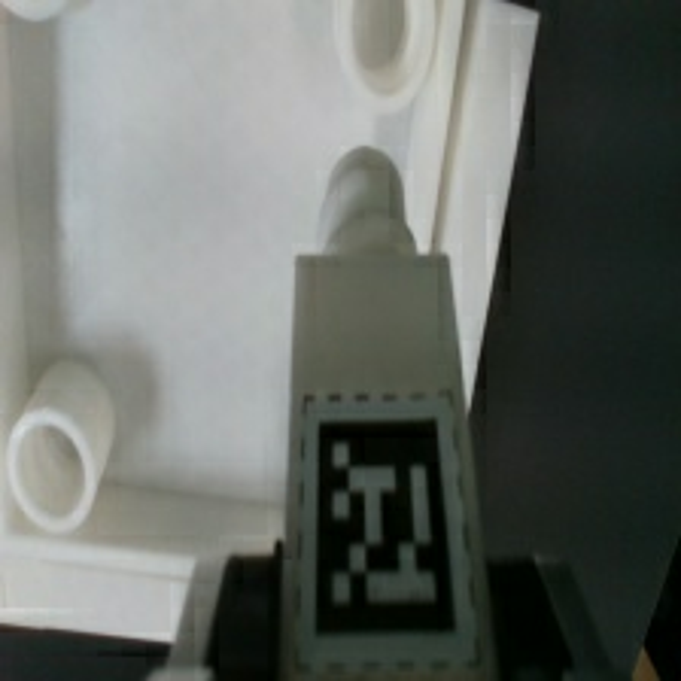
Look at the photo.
Let me know the depth of the point at (557, 287). Tell me briefly.
Answer: I'd estimate 8.8 inches.
Let me know the depth of the point at (34, 38). Tell me briefly.
Answer: I'd estimate 7.0 inches.
Let me know the depth of the point at (34, 536). Tell me briefly.
Answer: I'd estimate 8.0 inches.
